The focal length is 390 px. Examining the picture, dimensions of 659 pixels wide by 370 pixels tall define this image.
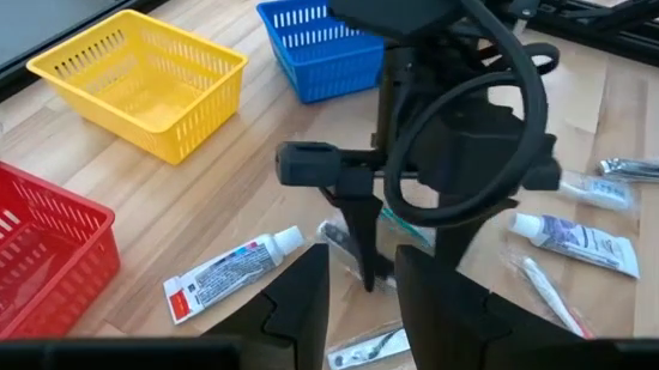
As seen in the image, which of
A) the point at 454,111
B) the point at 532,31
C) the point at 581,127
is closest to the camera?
the point at 454,111

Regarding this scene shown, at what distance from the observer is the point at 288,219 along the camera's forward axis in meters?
0.31

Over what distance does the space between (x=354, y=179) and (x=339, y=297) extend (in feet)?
0.32

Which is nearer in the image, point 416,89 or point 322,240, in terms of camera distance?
point 416,89

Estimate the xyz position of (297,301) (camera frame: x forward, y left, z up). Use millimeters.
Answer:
(71, 6, -22)

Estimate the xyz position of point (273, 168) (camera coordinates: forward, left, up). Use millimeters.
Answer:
(345, 49, 15)

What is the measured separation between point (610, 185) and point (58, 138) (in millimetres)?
503

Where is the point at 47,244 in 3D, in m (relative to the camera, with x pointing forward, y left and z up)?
(0.285, 0.211, -0.045)

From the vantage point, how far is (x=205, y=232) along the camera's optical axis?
0.30 m

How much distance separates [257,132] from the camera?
0.37 meters

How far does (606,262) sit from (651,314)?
4.4 cm

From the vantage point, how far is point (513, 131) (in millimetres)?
179

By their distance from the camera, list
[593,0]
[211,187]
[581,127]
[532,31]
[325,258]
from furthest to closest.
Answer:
[593,0] → [532,31] → [581,127] → [211,187] → [325,258]

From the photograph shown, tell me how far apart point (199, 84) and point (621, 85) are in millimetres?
472

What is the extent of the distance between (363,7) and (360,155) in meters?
0.10

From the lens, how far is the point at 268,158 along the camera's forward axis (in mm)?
351

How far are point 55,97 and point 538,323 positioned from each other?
460mm

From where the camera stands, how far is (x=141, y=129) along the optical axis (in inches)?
12.17

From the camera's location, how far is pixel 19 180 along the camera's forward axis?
0.852 feet

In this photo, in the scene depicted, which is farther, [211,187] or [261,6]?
[261,6]

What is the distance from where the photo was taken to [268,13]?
407mm

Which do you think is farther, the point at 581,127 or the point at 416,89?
the point at 581,127

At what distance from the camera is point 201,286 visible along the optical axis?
0.866 ft
